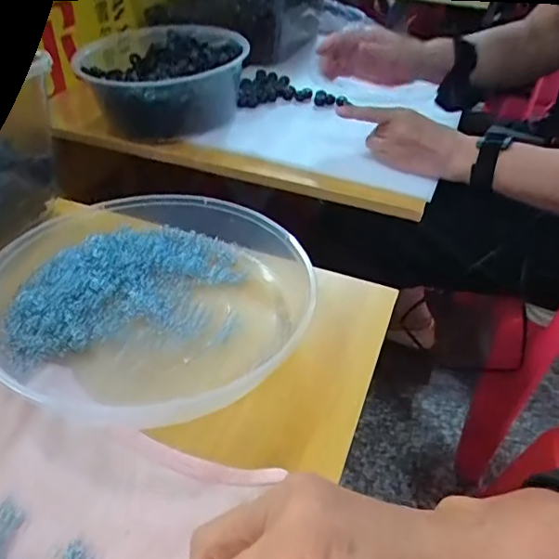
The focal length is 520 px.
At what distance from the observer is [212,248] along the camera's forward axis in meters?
0.448

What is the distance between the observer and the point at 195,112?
672 millimetres

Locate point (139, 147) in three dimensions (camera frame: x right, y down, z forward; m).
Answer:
(-0.186, -0.176, 0.689)

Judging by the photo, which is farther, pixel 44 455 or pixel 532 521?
pixel 44 455

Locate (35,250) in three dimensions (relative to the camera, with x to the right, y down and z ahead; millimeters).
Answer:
(-213, -26, 453)

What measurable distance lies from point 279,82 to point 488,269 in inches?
16.85

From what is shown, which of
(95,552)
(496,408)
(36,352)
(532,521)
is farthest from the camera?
(496,408)

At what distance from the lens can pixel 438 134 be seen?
1.959 ft

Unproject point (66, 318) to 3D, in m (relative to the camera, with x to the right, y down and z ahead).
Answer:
(-0.153, 0.028, 0.371)

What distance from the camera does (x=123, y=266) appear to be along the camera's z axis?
16.13 inches

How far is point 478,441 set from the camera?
2.779 ft

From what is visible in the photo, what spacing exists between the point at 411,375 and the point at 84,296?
0.801m

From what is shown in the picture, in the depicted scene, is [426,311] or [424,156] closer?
[424,156]

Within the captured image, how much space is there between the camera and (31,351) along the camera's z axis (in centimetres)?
35.0

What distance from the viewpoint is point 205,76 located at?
0.653 metres

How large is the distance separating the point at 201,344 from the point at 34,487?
0.134 m

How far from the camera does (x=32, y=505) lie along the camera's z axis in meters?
0.282

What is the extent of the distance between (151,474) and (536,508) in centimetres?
20.2

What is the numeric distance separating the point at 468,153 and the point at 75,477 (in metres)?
0.521

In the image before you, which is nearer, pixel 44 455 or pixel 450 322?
pixel 44 455

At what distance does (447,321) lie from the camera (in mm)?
1024

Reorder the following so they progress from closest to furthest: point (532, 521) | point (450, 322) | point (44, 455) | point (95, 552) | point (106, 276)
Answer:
point (532, 521), point (95, 552), point (44, 455), point (106, 276), point (450, 322)

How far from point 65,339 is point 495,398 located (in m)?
0.648
